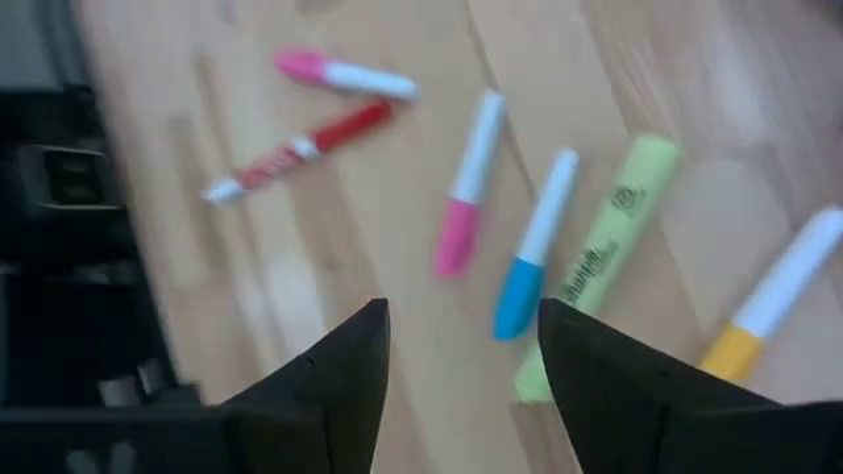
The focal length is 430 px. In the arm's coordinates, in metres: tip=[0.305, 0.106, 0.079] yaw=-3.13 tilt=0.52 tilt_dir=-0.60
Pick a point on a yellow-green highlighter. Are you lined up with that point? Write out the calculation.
Yellow-green highlighter: at (599, 257)
Going straight down, the gripper lands at: (527, 270)
Offset right in the picture ≈ 0.029 m
Offset up in the picture ≈ 0.007 m
Picture right, in the arm's axes = (cos(yaw), sin(yaw)) = (cos(-3.13), sin(-3.13)) = (-1.000, -0.012)
Picture up, in the arm's axes = (-sin(yaw), cos(yaw)) = (0.012, -1.000)
Move = offset right × picture right + offset up × picture up = 0.029 × (-1.000, -0.012) + 0.007 × (0.012, -1.000) = (-0.029, -0.007) m
New position = tip + move = (0.305, 0.106) + (-0.029, -0.007) = (0.276, 0.099) m
Distance to move = √((-0.029)² + (-0.007)²) = 0.030 m
Lined up (within 0.02 m)? 0.030 ≥ 0.02, so no
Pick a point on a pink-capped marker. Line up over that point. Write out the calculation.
Pink-capped marker: at (466, 191)
Going straight down, the gripper lands at: (527, 270)
Offset right in the picture ≈ -0.028 m
Offset up in the picture ≈ 0.033 m
Picture right, in the arm's axes = (cos(yaw), sin(yaw)) = (cos(-3.13), sin(-3.13)) = (-1.000, -0.012)
Picture up, in the arm's axes = (-sin(yaw), cos(yaw)) = (0.012, -1.000)
Move = offset right × picture right + offset up × picture up = -0.028 × (-1.000, -0.012) + 0.033 × (0.012, -1.000) = (0.028, -0.033) m
New position = tip + move = (0.305, 0.106) + (0.028, -0.033) = (0.333, 0.073) m
Distance to move = √(0.028² + (-0.033)²) = 0.043 m
Already lined up (within 0.02 m)? 0.043 ≥ 0.02, so no
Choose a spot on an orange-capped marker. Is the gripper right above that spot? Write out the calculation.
Orange-capped marker: at (772, 296)
Going straight down, the gripper lands at: (527, 270)
Offset right in the picture ≈ 0.086 m
Offset up in the picture ≈ -0.005 m
Picture right, in the arm's axes = (cos(yaw), sin(yaw)) = (cos(-3.13), sin(-3.13)) = (-1.000, -0.012)
Picture up, in the arm's axes = (-sin(yaw), cos(yaw)) = (0.012, -1.000)
Move = offset right × picture right + offset up × picture up = 0.086 × (-1.000, -0.012) + (-0.005) × (0.012, -1.000) = (-0.086, 0.004) m
New position = tip + move = (0.305, 0.106) + (-0.086, 0.004) = (0.219, 0.110) m
Distance to move = √((-0.086)² + 0.004²) = 0.086 m
Lined up (within 0.02 m)? 0.086 ≥ 0.02, so no
